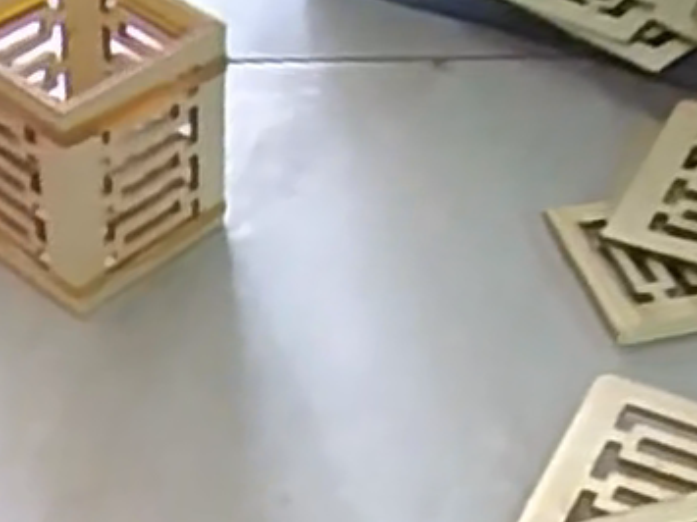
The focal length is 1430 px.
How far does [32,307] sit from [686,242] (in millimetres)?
217

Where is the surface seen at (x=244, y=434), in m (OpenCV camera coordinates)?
(-0.031, 0.051, 0.420)

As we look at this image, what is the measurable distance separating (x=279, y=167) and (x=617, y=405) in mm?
155

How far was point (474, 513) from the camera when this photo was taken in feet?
1.34

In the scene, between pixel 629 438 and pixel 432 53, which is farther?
pixel 432 53

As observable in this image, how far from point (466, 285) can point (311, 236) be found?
56mm

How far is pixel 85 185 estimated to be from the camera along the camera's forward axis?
436mm

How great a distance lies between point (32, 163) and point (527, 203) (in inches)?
6.94

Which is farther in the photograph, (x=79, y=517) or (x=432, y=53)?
(x=432, y=53)

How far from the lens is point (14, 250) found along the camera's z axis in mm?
463

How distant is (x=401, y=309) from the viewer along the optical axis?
0.47 metres

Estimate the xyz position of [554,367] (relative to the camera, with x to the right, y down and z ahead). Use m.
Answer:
(0.065, 0.034, 0.454)

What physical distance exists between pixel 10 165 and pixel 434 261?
0.14m

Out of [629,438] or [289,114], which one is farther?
[289,114]

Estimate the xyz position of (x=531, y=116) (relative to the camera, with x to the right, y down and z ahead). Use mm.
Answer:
(68, -54, 546)

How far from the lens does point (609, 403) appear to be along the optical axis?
0.43 meters

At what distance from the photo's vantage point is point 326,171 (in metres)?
0.51

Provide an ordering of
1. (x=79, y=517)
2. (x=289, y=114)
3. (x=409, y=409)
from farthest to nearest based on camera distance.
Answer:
(x=289, y=114)
(x=409, y=409)
(x=79, y=517)

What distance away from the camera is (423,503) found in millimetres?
410

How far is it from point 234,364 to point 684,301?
0.485ft

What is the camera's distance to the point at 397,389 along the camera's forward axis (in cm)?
44.5

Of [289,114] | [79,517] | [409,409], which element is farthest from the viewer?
[289,114]

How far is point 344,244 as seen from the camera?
48.9 cm
